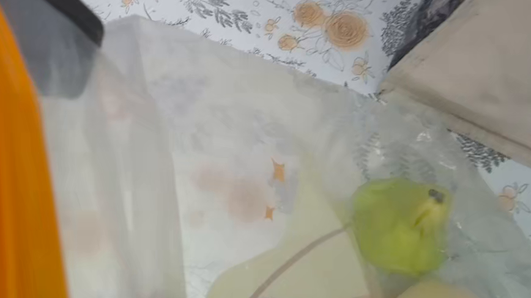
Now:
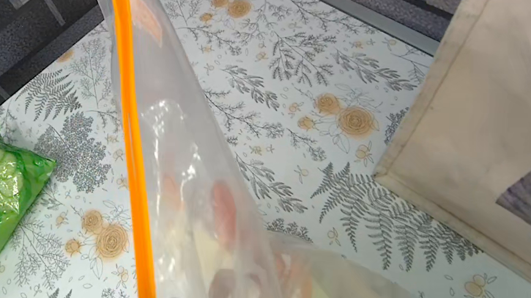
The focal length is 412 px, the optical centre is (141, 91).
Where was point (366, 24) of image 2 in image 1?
out of view
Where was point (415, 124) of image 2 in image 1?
[447, 35]
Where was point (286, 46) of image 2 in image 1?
out of view
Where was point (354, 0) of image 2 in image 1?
out of view
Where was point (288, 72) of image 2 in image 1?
out of view
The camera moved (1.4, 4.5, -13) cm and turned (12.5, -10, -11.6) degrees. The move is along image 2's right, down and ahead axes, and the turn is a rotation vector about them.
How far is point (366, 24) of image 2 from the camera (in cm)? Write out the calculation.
In image 1: out of view, so can't triangulate
Depth ≈ 58.3 cm
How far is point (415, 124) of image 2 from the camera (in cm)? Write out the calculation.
In image 1: (447, 35)
Lens distortion: small
Without the rotation = (447, 35) rotated by (-12.5, 10, 11.6) degrees = (578, 206)
Disparity in x = 578 - 415 = 163 px
Pixels from centre = 578 - 141 = 437 px
Depth = (focal length × move right - pixels from centre × move ahead) / disparity = (412 × 1.4 - 437 × (-13)) / 163 = (576.8 - (-5681)) / 163 = 6257.8 / 163 = 38.4 cm
